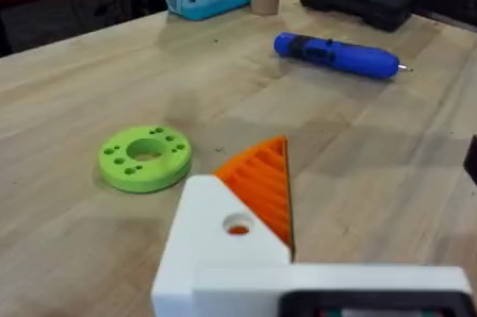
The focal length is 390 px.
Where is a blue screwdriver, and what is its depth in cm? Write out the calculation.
Position in the image: (336, 54)
Edges: (275, 40), (400, 69)
Size in the image = √((400 - 275)² + (69 - 40)²) = 128 px
Actual size ≈ 20.7 cm
Distance = focal length · actual size / size in the image = 390 · 20.7 / 128 = 63.1 cm
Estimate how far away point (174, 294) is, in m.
0.088
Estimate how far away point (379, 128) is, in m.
0.512
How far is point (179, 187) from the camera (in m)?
0.377
